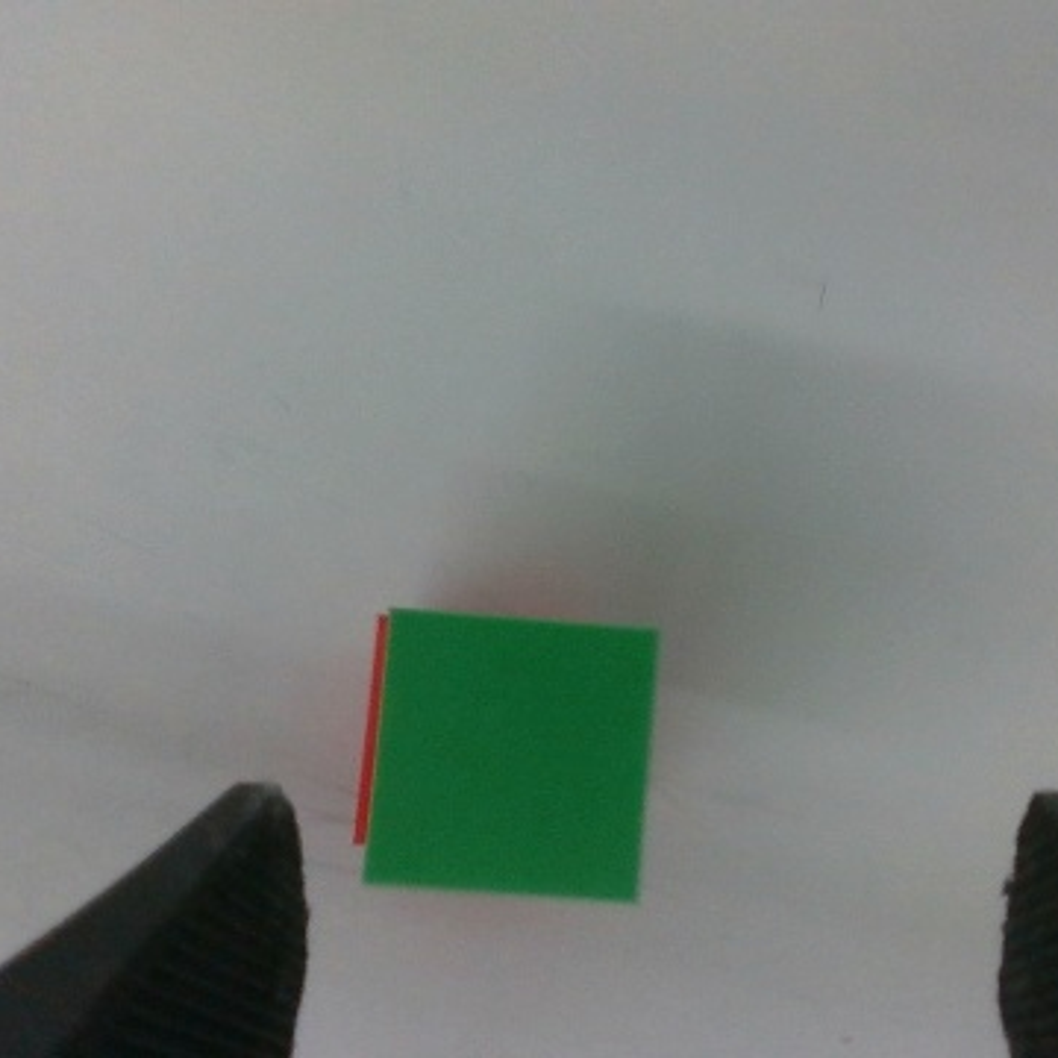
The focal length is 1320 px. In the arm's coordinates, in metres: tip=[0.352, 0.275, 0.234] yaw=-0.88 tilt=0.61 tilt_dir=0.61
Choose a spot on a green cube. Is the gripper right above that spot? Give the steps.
Green cube: pixel (515, 706)
Where the gripper would land: (582, 889)
Error right in the picture: about -0.012 m
Error up in the picture: about 0.032 m
Picture right, in the arm's axes = (cos(yaw), sin(yaw)) = (cos(-0.88), sin(-0.88)) = (0.637, -0.771)
Picture up, in the arm's axes = (-sin(yaw), cos(yaw)) = (0.771, 0.637)
Move = error right * picture right + error up * picture up = -0.012 * (0.637, -0.771) + 0.032 * (0.771, 0.637) = (0.017, 0.030) m
New position = tip + move = (0.352, 0.275) + (0.017, 0.030) = (0.369, 0.305) m
Length of the move = sqrt(0.017^2 + 0.030^2) = 0.034 m
Lined up (within 0.02 m)? 0.034 >= 0.02, so no
